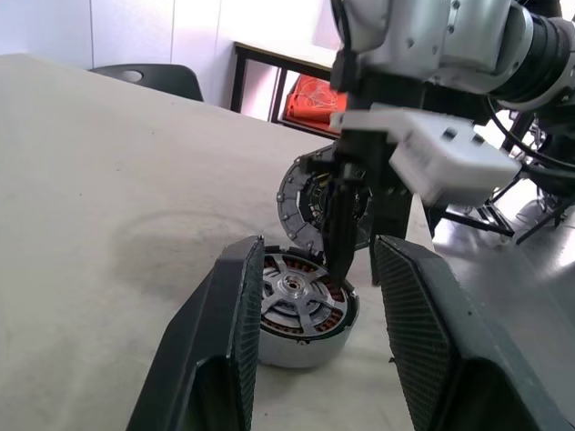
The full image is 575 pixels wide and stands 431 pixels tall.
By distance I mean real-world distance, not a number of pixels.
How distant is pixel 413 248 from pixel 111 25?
1000 mm

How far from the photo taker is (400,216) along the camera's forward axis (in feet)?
0.775

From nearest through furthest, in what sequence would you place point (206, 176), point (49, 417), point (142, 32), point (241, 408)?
point (241, 408) < point (49, 417) < point (206, 176) < point (142, 32)

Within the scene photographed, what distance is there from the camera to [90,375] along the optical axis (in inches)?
7.41

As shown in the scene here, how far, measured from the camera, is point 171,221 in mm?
329

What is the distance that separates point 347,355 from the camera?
0.231m

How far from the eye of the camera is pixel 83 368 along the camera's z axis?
0.191 meters

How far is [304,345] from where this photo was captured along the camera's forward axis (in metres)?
0.206

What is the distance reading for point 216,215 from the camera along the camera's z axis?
1.169 feet

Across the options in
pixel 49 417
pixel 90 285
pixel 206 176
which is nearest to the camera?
pixel 49 417

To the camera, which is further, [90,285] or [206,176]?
[206,176]

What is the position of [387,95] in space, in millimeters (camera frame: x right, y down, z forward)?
(56, -68, 203)

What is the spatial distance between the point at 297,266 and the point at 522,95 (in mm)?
207

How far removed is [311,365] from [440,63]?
0.636 feet

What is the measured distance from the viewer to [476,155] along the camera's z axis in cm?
14.5

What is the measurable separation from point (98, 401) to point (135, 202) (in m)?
0.203

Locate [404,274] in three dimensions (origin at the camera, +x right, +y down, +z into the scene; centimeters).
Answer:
(2.6, 1.3, 8.1)

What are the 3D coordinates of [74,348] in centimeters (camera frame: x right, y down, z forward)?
(-12.0, 7.5, 19.9)

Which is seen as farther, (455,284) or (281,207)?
(281,207)

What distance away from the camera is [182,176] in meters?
0.409

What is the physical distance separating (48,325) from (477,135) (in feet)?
0.828

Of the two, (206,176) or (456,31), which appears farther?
(206,176)
